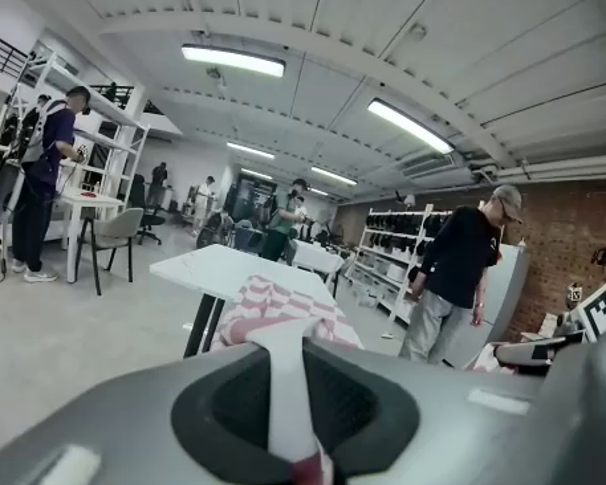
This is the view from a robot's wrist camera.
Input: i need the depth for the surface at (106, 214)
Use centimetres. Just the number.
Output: 229.1
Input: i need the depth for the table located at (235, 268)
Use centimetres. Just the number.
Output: 87.1
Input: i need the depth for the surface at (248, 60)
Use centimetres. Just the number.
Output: 157.8
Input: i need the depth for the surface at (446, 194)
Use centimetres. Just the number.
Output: 351.2
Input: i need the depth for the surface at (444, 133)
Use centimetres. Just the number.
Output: 237.1
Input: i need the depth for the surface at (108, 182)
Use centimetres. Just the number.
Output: 241.4
